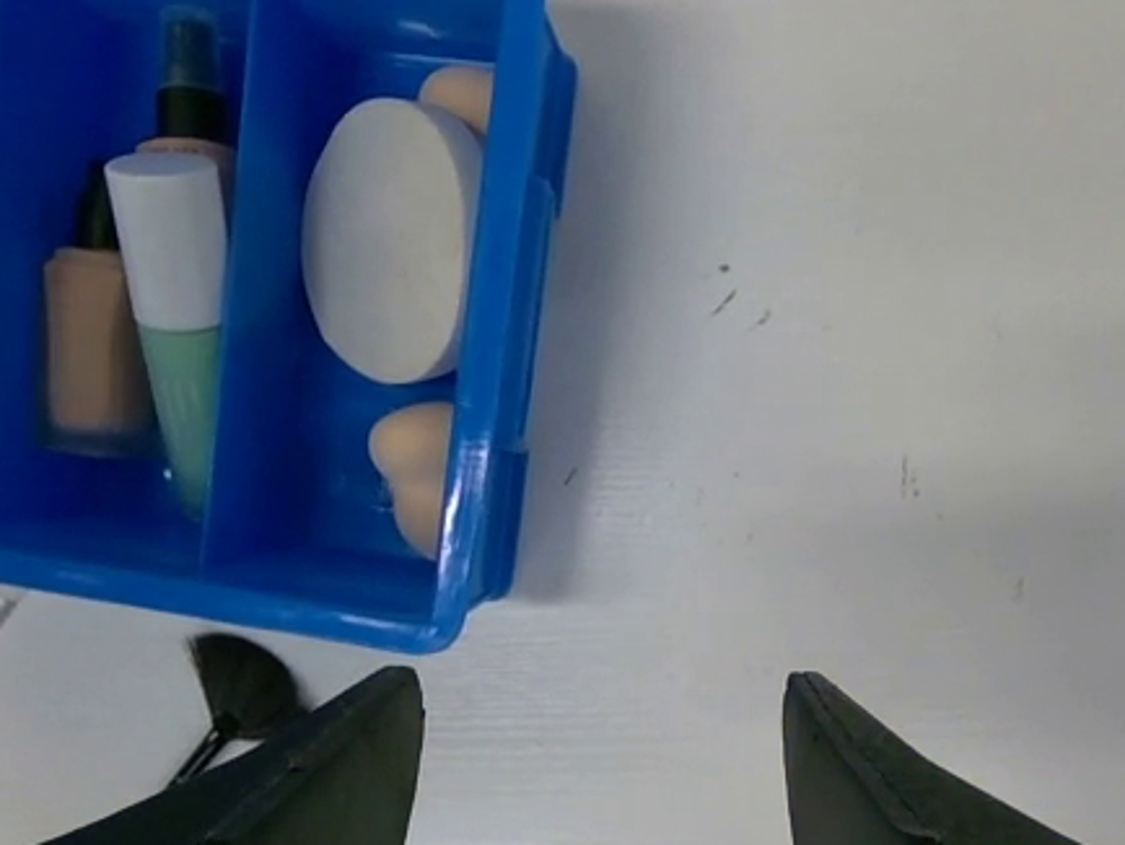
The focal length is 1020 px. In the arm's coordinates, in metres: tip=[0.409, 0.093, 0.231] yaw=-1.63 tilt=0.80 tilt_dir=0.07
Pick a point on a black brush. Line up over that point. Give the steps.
Black brush: at (255, 698)
Going straight down, the gripper lands at: (702, 573)
Offset right in the image ≈ -0.167 m
Offset up in the image ≈ -0.050 m
Image right, in the arm's axes = (cos(yaw), sin(yaw)) = (cos(-1.63), sin(-1.63)) = (-0.059, -0.998)
Image up, in the arm's axes = (-sin(yaw), cos(yaw)) = (0.998, -0.059)
Move = offset right · image right + offset up · image up = -0.167 · (-0.059, -0.998) + (-0.050) · (0.998, -0.059) = (-0.040, 0.170) m
Target = tip + move = (0.409, 0.093) + (-0.040, 0.170) = (0.369, 0.263) m
Length of the move = √((-0.040)² + 0.170²) = 0.175 m
Lined up before the move (within 0.02 m)? 0.175 ≥ 0.02, so no
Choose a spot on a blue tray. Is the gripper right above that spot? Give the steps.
Blue tray: at (11, 58)
Going straight down, the gripper lands at: (702, 573)
Offset right in the image ≈ -0.212 m
Offset up in the image ≈ 0.162 m
Image right, in the arm's axes = (cos(yaw), sin(yaw)) = (cos(-1.63), sin(-1.63)) = (-0.059, -0.998)
Image up, in the arm's axes = (-sin(yaw), cos(yaw)) = (0.998, -0.059)
Move = offset right · image right + offset up · image up = -0.212 · (-0.059, -0.998) + 0.162 · (0.998, -0.059) = (0.174, 0.202) m
Target = tip + move = (0.409, 0.093) + (0.174, 0.202) = (0.583, 0.295) m
Length of the move = √(0.174² + 0.202²) = 0.267 m
Lined up (within 0.02 m)? 0.267 ≥ 0.02, so no
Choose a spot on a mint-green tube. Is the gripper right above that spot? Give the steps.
Mint-green tube: at (185, 361)
Going straight down, the gripper lands at: (702, 573)
Offset right in the image ≈ -0.157 m
Offset up in the image ≈ 0.068 m
Image right, in the arm's axes = (cos(yaw), sin(yaw)) = (cos(-1.63), sin(-1.63)) = (-0.059, -0.998)
Image up, in the arm's axes = (-sin(yaw), cos(yaw)) = (0.998, -0.059)
Move = offset right · image right + offset up · image up = -0.157 · (-0.059, -0.998) + 0.068 · (0.998, -0.059) = (0.077, 0.153) m
Target = tip + move = (0.409, 0.093) + (0.077, 0.153) = (0.486, 0.246) m
Length of the move = √(0.077² + 0.153²) = 0.171 m
Lined up (within 0.02 m)? 0.171 ≥ 0.02, so no
